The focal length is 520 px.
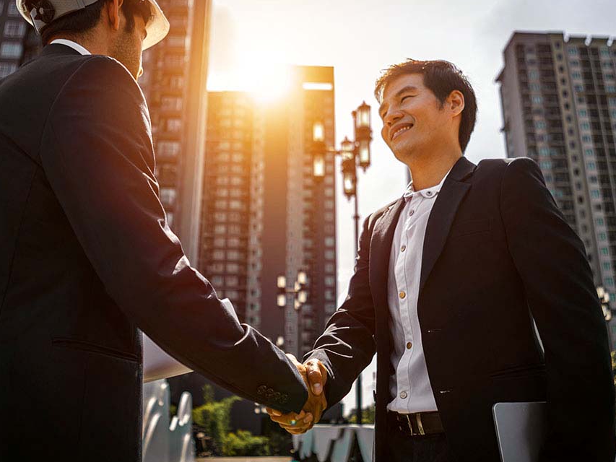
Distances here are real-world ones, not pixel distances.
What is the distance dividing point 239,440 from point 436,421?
30268 millimetres

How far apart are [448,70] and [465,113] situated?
0.23m

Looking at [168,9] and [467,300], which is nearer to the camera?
[467,300]

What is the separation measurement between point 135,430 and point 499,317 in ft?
4.10

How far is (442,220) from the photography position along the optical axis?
2.07 metres

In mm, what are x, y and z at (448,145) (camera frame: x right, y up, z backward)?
(674, 409, -2484)

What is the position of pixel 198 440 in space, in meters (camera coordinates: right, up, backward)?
(-5.94, -11.35, -27.73)

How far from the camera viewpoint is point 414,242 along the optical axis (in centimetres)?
223

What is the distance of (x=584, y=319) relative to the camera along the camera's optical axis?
166cm

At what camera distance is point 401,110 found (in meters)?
2.53

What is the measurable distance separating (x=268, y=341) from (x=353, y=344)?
3.65 ft

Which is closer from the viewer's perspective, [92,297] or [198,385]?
[92,297]

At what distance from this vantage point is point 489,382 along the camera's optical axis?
1763mm

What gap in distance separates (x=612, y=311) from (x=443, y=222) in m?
81.1

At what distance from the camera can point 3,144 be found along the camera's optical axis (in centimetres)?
139

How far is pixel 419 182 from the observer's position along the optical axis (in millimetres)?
2508

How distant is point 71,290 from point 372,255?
1.45 meters

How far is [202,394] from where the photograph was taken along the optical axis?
53627mm

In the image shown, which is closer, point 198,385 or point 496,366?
point 496,366

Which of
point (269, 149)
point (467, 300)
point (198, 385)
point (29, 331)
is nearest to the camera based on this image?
point (29, 331)

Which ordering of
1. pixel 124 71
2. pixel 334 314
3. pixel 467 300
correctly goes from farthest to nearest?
pixel 334 314
pixel 467 300
pixel 124 71

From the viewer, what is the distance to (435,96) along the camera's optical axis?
2517 mm

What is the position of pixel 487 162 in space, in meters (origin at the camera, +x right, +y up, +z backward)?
(0.77, 0.29, -2.22)
